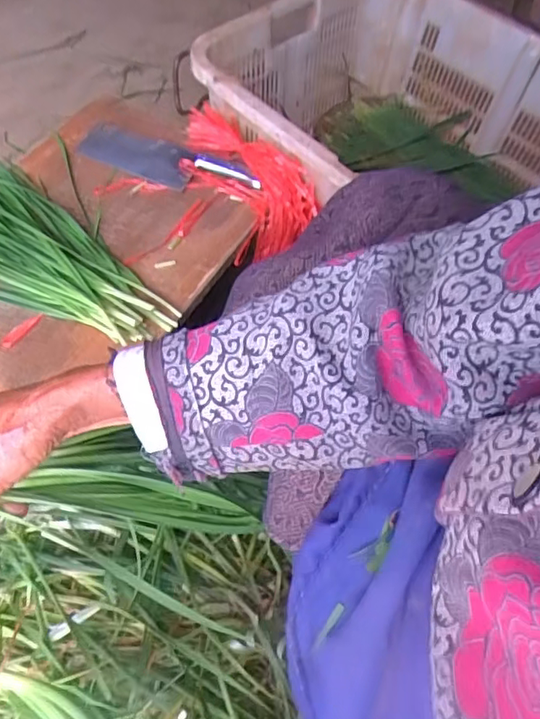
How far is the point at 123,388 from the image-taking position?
14.34 inches

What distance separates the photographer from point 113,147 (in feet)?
2.693

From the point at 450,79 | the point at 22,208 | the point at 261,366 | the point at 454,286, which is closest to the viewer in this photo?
the point at 454,286

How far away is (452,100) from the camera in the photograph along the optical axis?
105.5cm

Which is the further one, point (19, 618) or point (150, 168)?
point (150, 168)

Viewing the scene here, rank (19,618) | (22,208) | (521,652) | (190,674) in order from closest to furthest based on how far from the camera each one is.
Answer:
(521,652)
(190,674)
(19,618)
(22,208)

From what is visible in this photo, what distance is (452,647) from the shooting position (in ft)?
0.809

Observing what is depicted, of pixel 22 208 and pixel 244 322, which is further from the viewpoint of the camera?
pixel 22 208

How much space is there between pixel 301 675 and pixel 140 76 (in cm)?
155.3

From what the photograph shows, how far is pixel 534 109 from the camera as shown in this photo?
965mm

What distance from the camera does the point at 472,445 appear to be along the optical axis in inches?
11.54

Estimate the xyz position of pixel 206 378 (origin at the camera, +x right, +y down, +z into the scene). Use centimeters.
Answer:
(-4.1, 1.3, 35.9)

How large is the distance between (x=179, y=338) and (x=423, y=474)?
0.186 metres

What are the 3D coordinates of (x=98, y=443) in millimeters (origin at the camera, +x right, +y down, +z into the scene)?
(-141, 69, 451)

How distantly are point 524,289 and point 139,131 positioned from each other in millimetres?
766

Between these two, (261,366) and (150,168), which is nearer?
(261,366)

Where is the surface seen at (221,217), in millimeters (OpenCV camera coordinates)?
(-67, -199, 769)

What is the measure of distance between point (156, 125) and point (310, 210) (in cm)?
31.1

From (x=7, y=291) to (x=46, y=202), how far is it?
5.77 inches

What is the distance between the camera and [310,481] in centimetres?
40.5

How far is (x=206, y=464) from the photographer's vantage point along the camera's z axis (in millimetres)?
391

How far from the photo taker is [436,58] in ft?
3.347

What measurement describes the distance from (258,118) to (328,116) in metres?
0.430
